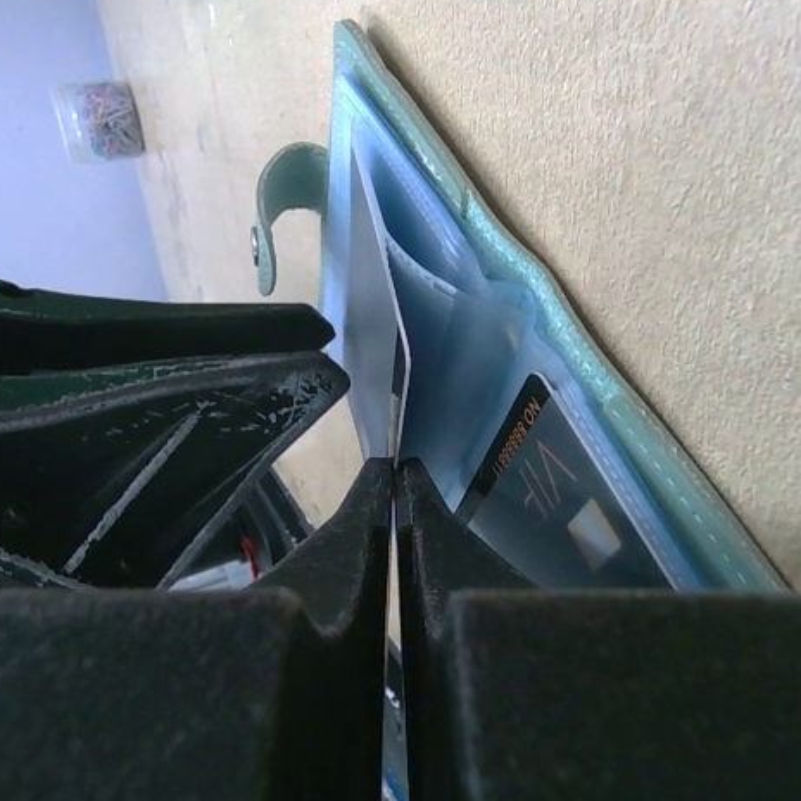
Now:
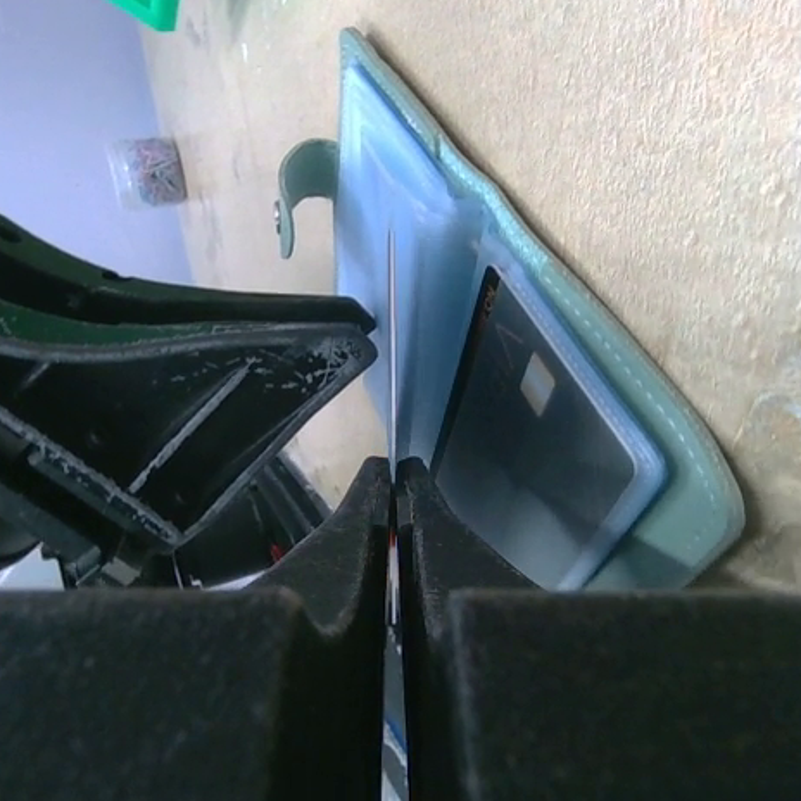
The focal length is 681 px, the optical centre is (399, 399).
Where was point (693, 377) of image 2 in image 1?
out of view
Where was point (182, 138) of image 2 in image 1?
[138, 87]
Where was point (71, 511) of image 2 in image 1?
hidden
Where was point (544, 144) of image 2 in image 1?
[632, 266]
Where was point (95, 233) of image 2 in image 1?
[44, 184]
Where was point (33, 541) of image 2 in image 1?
out of view
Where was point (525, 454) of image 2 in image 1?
hidden
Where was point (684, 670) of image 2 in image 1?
on the gripper
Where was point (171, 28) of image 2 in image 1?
out of view
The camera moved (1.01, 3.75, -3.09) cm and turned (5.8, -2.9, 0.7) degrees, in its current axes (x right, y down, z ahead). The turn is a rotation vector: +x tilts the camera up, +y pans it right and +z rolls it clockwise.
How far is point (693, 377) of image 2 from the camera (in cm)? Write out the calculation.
Match in image 1: out of view, so can't triangulate
Depth ~ 10.5 cm
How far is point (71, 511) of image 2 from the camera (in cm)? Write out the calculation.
Match in image 1: hidden, so can't triangulate
Depth ~ 18.6 cm
